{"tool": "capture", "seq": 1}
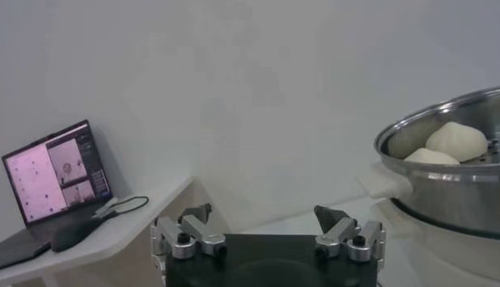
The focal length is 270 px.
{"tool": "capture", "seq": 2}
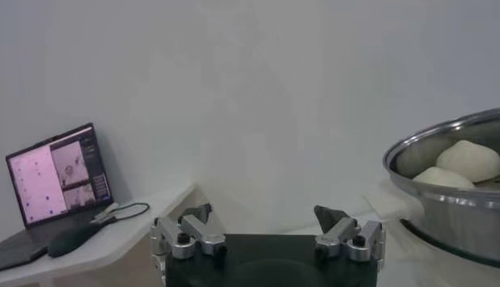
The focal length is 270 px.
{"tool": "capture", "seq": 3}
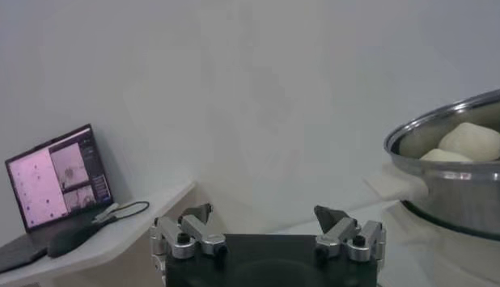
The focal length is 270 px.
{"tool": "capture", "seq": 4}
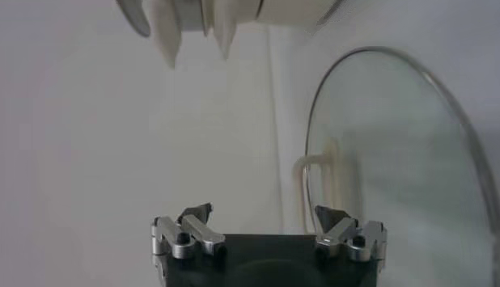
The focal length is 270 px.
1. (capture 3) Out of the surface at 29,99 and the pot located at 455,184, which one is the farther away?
the surface at 29,99
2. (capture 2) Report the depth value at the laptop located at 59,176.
around 31.8 in
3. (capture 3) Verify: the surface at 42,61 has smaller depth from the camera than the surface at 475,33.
nope
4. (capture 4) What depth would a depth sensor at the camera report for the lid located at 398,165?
around 9.3 in
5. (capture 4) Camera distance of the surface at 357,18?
around 10.5 in
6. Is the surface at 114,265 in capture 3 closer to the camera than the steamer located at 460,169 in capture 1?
nope
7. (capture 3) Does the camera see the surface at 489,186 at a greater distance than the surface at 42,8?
nope
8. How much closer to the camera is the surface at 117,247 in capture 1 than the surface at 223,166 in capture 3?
11.2 in
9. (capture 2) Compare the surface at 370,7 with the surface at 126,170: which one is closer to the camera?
the surface at 370,7
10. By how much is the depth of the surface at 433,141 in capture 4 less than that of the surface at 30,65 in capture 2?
24.1 in
